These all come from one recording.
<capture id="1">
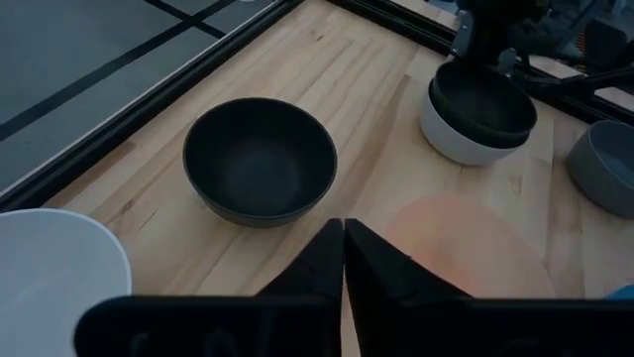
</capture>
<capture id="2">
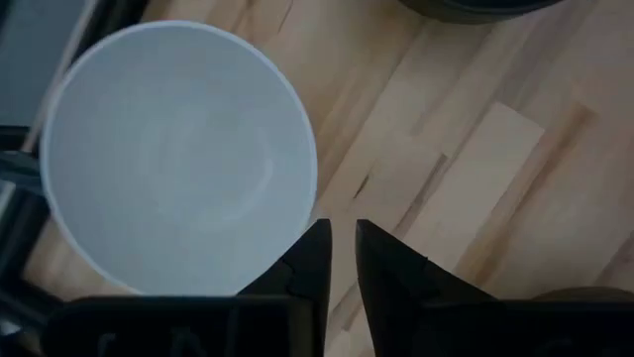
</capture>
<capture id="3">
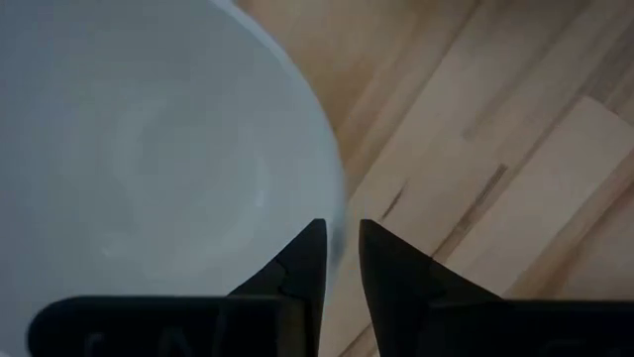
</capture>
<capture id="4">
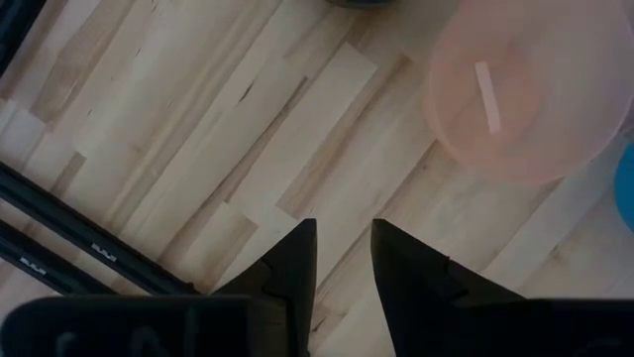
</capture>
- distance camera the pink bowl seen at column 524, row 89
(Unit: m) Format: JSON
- {"estimate_m": 0.331}
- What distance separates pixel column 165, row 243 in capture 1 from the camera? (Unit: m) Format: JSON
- {"estimate_m": 0.321}
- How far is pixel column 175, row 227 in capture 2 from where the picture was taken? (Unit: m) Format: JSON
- {"estimate_m": 0.237}
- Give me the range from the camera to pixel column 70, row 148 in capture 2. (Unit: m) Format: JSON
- {"estimate_m": 0.180}
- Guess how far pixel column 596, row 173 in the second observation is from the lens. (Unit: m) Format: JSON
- {"estimate_m": 0.226}
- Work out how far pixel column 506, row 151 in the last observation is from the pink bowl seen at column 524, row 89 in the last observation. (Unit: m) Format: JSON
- {"estimate_m": 0.065}
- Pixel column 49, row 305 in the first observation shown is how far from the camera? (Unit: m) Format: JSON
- {"estimate_m": 0.271}
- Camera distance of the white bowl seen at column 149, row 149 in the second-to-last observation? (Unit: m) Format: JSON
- {"estimate_m": 0.172}
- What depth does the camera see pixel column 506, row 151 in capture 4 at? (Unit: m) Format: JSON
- {"estimate_m": 0.341}
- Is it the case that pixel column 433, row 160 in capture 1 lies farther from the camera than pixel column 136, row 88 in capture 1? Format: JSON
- {"estimate": false}
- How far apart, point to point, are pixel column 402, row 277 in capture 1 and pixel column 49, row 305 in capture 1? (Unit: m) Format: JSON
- {"estimate_m": 0.333}
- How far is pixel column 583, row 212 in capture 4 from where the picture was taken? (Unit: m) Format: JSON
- {"estimate_m": 0.355}
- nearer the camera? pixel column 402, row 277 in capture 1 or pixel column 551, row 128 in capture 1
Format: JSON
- {"estimate": "pixel column 402, row 277 in capture 1"}
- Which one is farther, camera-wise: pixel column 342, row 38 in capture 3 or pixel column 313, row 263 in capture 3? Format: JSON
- {"estimate": "pixel column 342, row 38 in capture 3"}
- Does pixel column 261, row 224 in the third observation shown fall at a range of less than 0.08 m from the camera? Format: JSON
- {"estimate": false}
